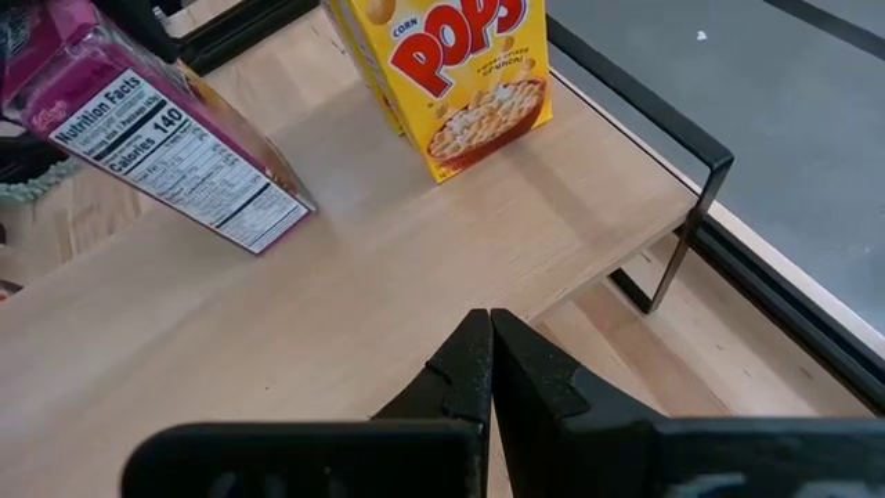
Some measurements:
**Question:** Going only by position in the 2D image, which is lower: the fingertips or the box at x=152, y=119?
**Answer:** the fingertips

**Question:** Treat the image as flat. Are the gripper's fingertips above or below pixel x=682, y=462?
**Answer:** above

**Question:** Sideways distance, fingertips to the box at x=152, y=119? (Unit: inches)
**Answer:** left by 4.7

